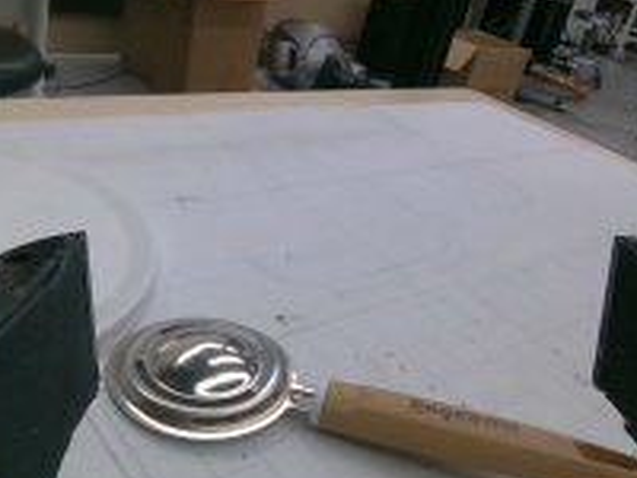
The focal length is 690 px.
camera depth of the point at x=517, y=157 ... 626 mm
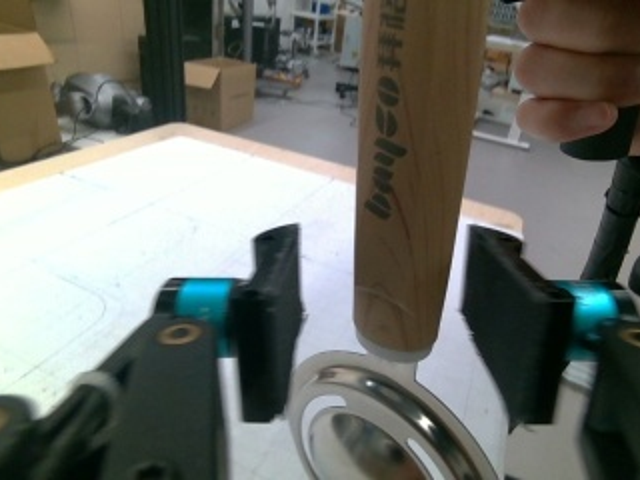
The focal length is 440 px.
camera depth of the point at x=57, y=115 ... 2088 mm
